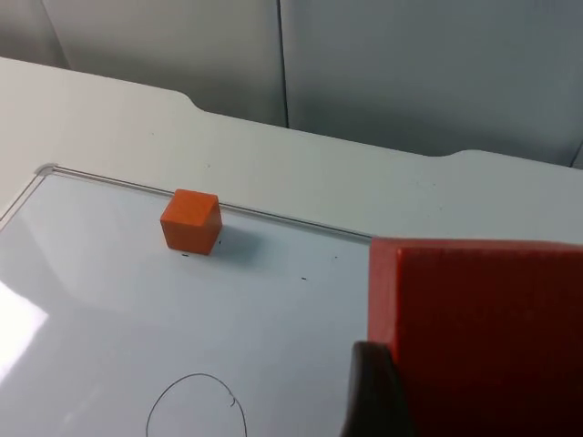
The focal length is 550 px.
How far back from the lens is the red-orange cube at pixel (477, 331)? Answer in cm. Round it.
10

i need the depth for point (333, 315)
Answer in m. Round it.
0.58

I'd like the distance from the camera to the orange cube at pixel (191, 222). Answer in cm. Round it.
59

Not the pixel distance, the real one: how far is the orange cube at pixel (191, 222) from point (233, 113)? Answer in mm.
347

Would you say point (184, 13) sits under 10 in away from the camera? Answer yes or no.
No.

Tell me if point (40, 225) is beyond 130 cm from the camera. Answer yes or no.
No.

